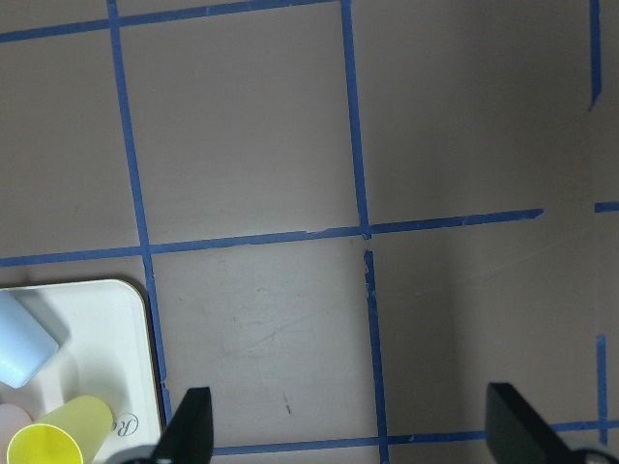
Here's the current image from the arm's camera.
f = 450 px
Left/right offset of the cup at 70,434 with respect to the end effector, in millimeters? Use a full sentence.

Lining my fingers up with the cup at 70,434 takes a sideways move of 249 mm left.

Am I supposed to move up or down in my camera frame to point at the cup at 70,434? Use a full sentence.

To be aimed dead at the cup at 70,434, I should move in my camera view down.

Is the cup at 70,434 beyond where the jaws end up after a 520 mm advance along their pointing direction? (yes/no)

no

